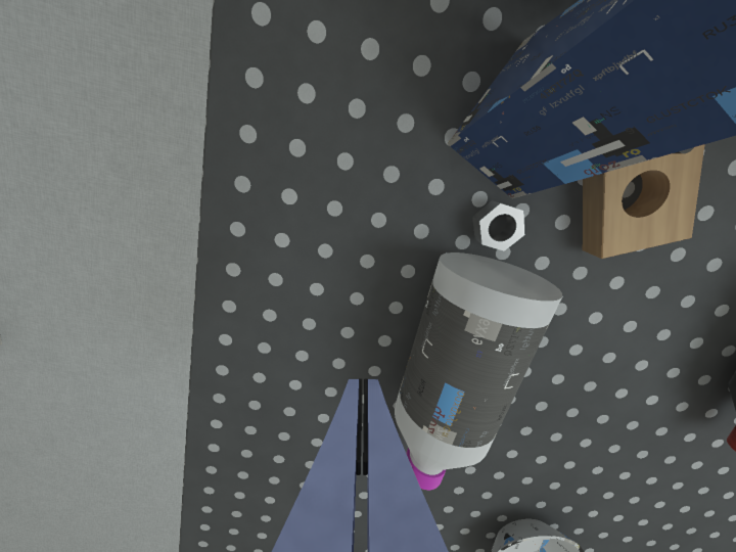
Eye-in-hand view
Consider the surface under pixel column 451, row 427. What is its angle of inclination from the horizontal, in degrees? 17
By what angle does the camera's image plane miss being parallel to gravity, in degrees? 68
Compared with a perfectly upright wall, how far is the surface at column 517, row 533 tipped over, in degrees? 37
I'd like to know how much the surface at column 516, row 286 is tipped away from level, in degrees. 90
